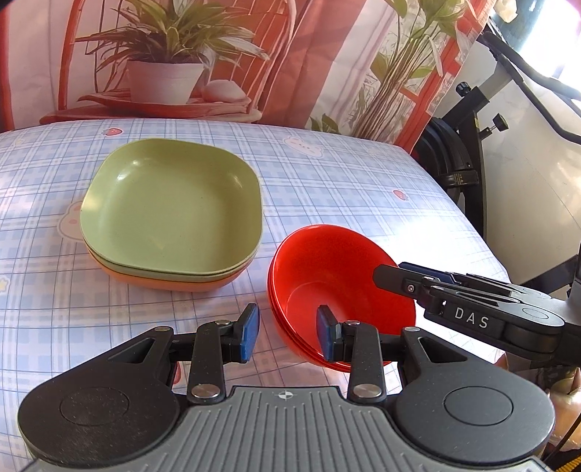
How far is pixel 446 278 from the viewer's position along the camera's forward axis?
188 millimetres

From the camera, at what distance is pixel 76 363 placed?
13.5 centimetres

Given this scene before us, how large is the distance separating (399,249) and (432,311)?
0.203 m

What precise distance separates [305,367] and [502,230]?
3.563ft

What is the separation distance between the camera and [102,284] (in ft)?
0.597

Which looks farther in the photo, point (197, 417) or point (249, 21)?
point (249, 21)

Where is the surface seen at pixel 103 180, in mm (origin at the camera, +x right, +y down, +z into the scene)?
(-160, -49, 193)

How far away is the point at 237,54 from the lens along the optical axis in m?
0.424

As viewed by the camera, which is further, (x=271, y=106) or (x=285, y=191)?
(x=271, y=106)

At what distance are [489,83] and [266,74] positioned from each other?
70.3cm

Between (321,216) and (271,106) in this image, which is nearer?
(321,216)

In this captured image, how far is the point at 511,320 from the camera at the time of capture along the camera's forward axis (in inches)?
3.92

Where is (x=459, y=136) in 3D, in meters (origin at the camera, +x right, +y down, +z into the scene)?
(0.556, -0.331, 0.740)

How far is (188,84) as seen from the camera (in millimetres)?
435

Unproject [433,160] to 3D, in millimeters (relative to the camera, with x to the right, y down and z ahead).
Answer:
(493, -265, 831)

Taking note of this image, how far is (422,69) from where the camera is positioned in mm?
562

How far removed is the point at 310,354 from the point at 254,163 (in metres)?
0.270

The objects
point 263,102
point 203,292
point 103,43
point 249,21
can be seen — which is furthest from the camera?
point 263,102

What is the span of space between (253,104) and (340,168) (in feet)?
0.862

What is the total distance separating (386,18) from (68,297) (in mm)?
704

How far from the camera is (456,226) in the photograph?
45.2 cm

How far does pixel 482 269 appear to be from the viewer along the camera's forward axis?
0.396m

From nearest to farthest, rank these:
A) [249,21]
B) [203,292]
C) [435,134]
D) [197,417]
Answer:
[197,417] → [203,292] → [249,21] → [435,134]
